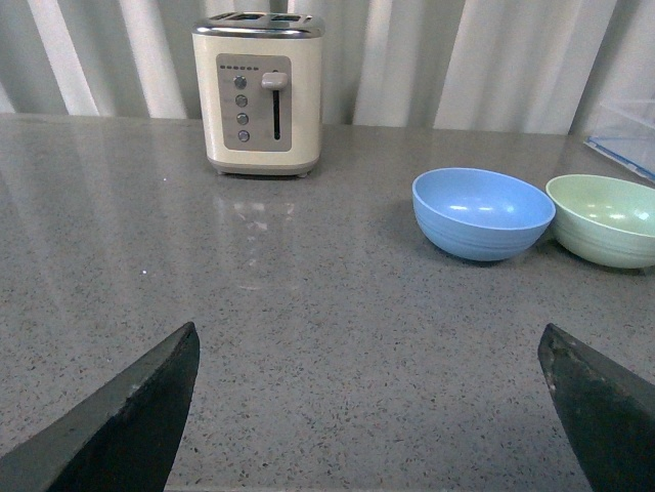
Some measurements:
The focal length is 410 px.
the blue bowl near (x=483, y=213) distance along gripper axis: 33.0 cm
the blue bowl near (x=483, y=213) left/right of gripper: Right
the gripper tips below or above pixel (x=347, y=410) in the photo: Above
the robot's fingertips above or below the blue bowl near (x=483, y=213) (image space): Below
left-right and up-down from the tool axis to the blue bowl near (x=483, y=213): Right: 16.3 cm, down: 11.7 cm
